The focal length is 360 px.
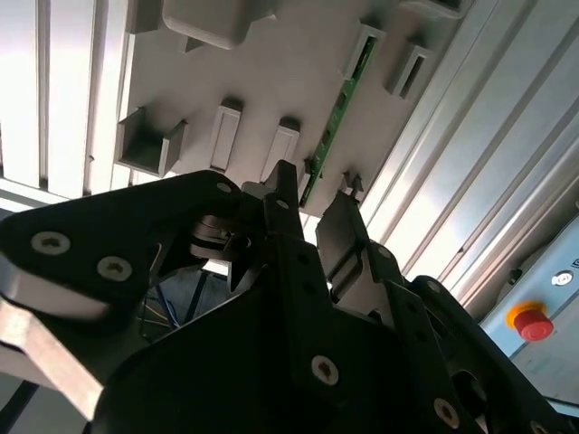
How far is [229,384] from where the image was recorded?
0.06 meters

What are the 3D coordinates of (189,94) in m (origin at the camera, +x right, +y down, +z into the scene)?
(-0.076, -0.092, 0.275)

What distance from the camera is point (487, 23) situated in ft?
0.81

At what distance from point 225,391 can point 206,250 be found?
0.05 m

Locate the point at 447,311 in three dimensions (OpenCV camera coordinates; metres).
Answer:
(0.050, 0.030, 0.111)

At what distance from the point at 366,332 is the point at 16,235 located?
0.253 ft

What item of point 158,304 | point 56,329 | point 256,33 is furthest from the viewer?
point 158,304

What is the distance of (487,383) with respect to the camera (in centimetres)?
9.3

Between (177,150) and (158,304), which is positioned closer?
(177,150)

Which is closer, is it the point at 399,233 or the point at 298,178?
the point at 298,178

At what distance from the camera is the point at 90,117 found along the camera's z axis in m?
0.29

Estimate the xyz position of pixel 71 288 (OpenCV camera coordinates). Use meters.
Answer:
(-0.038, 0.013, 0.063)

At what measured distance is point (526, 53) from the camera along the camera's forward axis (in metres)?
0.26

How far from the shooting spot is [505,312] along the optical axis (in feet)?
1.11

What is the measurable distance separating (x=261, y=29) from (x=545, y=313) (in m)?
0.35

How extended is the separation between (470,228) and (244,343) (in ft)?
1.06

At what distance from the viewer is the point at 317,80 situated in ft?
0.87

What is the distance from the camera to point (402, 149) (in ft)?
0.98

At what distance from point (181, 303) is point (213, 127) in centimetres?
139.7

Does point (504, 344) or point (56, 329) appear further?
point (504, 344)

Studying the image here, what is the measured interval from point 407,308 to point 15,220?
9.1 cm

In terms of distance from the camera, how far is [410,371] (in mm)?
73

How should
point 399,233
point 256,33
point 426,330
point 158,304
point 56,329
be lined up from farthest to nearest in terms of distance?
point 158,304
point 399,233
point 256,33
point 426,330
point 56,329
